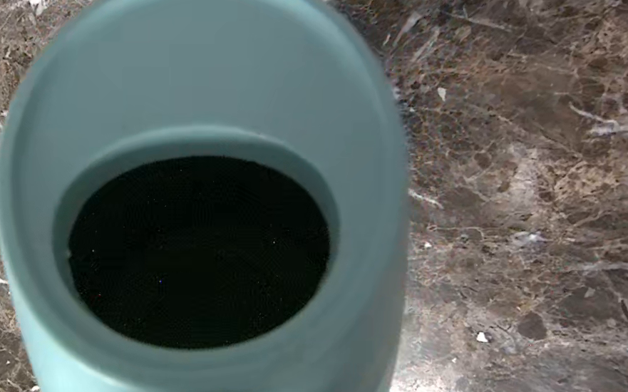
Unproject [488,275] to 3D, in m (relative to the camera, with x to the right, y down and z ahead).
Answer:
(0.110, 0.051, 0.364)

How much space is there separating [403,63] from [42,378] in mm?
321

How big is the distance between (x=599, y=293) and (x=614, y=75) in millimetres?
123

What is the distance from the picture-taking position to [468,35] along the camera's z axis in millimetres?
348

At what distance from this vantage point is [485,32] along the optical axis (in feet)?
1.14

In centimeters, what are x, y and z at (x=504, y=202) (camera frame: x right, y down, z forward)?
(11.6, 0.5, 35.7)

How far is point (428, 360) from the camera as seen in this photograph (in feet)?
1.24

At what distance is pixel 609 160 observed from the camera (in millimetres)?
344

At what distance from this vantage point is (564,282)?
0.36 meters

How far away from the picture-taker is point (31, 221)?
70mm

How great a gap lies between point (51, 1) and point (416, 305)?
391mm

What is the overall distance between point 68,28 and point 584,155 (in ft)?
1.09

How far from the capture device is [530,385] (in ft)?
1.21

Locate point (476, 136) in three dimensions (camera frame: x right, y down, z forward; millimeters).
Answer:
(99, -36, 355)

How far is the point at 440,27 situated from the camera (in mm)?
350

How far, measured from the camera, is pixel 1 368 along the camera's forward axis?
465 mm
